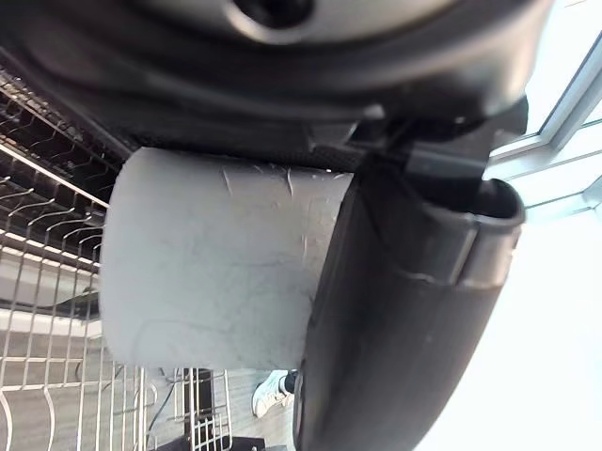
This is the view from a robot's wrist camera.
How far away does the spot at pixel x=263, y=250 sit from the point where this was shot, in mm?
About 89 mm.
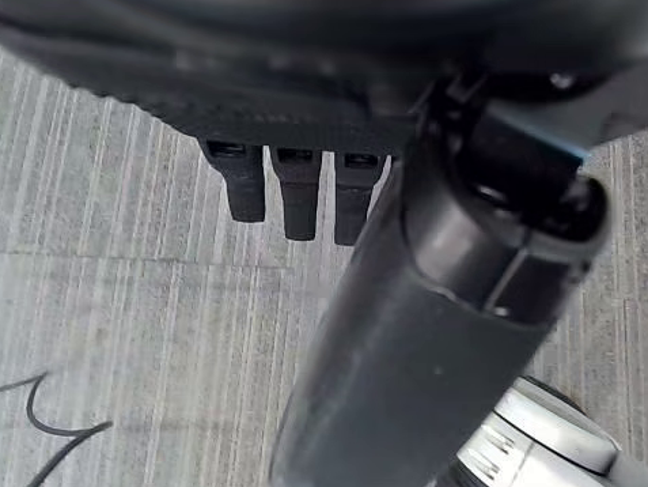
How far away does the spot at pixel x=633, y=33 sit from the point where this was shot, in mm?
About 48 mm.
